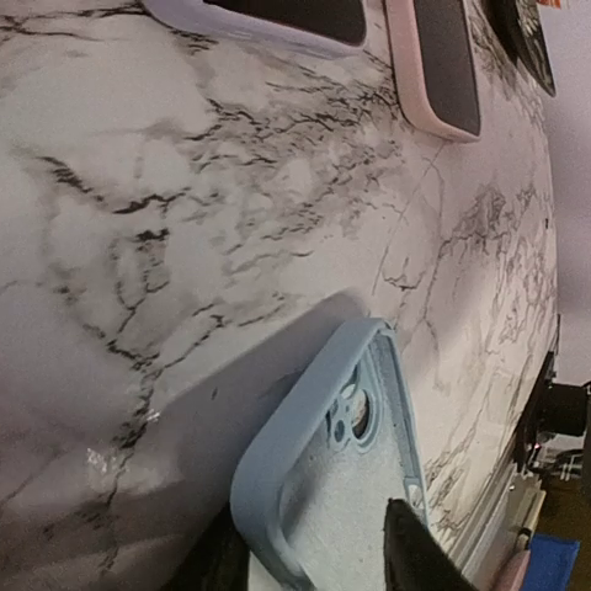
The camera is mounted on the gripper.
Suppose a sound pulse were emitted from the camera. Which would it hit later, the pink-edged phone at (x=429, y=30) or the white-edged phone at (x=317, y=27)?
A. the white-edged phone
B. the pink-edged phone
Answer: B
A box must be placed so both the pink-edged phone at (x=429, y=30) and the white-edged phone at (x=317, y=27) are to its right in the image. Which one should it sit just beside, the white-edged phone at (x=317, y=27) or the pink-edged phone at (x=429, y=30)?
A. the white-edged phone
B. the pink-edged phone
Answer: A
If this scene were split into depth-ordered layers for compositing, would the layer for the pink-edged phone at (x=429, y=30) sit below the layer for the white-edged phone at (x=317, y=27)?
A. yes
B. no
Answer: A
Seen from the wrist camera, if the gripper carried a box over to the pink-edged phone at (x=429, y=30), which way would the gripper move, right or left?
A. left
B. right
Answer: B
